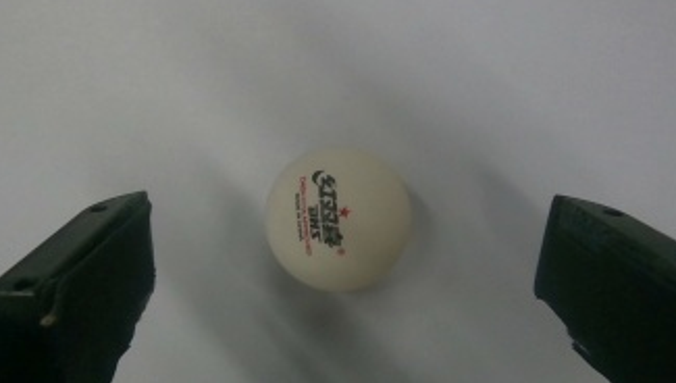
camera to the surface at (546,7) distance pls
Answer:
17.3 centimetres.
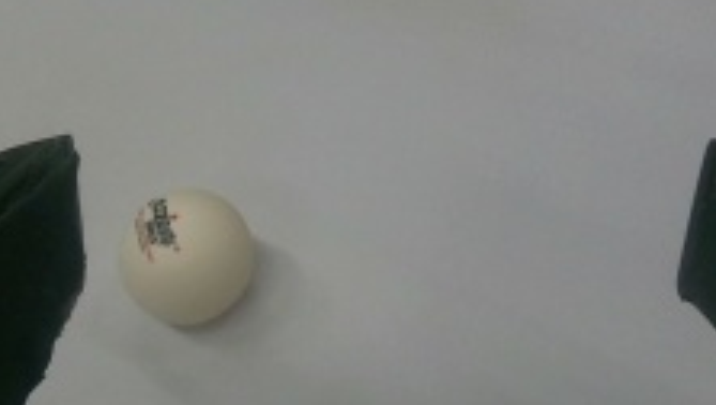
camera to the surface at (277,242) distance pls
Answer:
24.0 centimetres.
